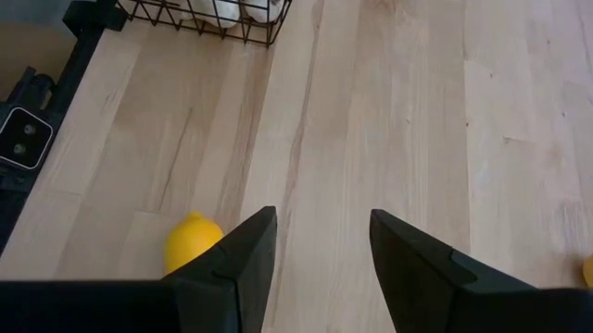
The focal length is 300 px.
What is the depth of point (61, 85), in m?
0.295
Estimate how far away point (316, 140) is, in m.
0.315
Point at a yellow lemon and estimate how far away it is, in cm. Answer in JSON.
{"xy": [196, 234], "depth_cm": 22.9}
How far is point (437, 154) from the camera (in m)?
0.331
